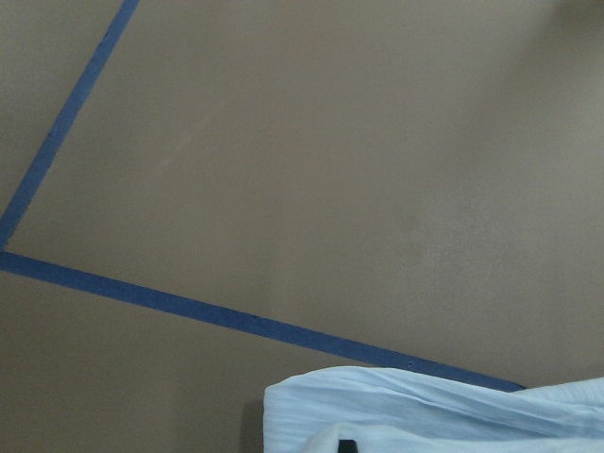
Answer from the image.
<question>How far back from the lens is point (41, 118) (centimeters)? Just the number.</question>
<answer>26</answer>
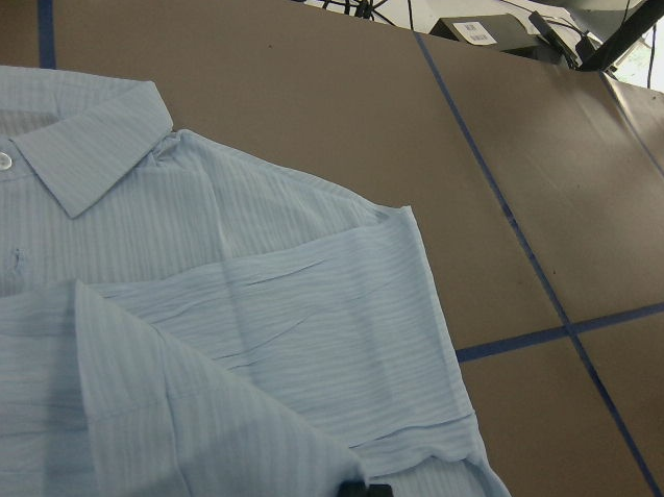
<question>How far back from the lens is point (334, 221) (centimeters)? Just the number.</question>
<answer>38</answer>
